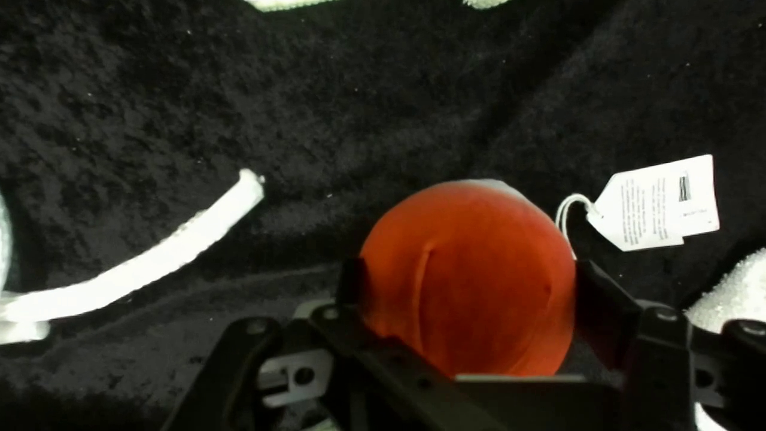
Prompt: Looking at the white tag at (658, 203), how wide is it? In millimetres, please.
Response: About 34 mm across.

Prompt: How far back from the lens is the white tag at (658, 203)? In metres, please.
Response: The camera is 0.184 m from the white tag at (658, 203).

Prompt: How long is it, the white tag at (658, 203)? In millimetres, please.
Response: I'd put the white tag at (658, 203) at 51 mm.

